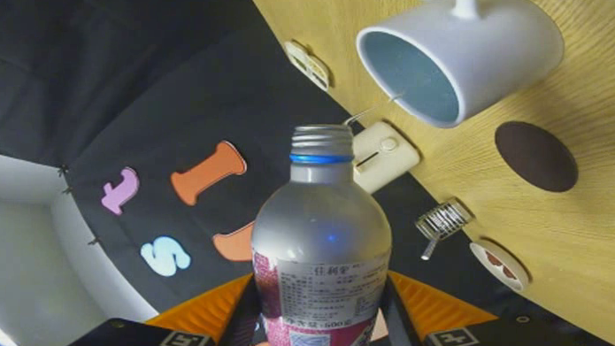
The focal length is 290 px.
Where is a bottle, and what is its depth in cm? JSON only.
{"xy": [321, 229], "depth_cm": 10.5}
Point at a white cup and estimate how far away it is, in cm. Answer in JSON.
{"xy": [466, 48], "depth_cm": 8.2}
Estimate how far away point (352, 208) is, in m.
0.11
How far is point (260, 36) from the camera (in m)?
0.86
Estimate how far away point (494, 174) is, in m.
0.29
